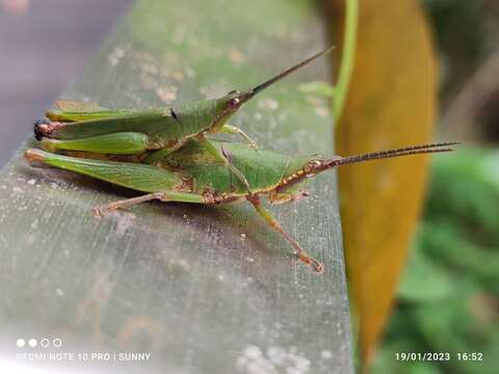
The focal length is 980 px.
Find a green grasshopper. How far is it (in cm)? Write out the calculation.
Position in the image: (215, 177)
Edge pixels: (25, 155), (449, 149)
Size in pixels = √((449 − 25)² + (155 − 149)²) = 424 px
Real size ≈ 4.2 cm
Depth = focal length × real size ÷ size in pixels = 980 × 4.2 ÷ 424 = 9.7 cm
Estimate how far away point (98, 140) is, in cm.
9.7
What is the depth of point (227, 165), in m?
0.100
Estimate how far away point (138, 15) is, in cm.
12.0
